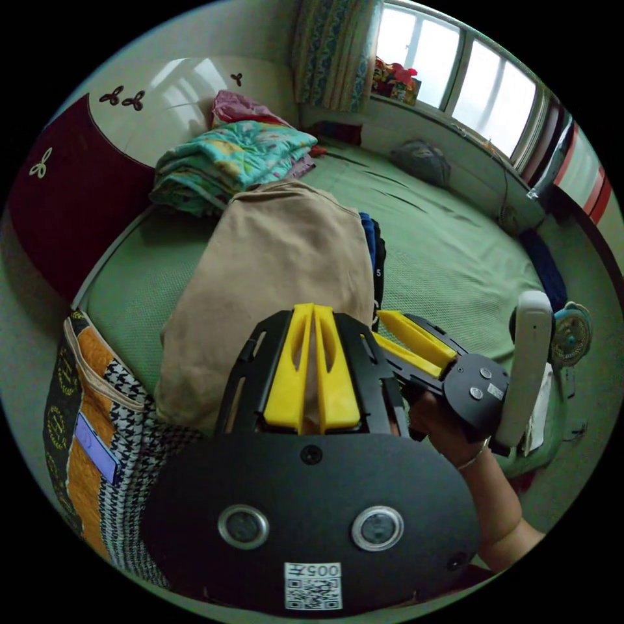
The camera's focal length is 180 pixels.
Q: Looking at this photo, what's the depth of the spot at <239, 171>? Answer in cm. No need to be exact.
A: The camera is 31 cm from the spot at <239, 171>.
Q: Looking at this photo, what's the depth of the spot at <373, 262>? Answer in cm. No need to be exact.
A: The camera is 27 cm from the spot at <373, 262>.
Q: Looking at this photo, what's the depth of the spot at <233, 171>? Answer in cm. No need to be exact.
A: The camera is 30 cm from the spot at <233, 171>.
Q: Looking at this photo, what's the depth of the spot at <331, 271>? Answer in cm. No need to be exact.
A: The camera is 21 cm from the spot at <331, 271>.
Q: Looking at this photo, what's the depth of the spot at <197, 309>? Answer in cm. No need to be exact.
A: The camera is 15 cm from the spot at <197, 309>.
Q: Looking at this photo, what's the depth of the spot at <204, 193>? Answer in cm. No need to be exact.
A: The camera is 32 cm from the spot at <204, 193>.
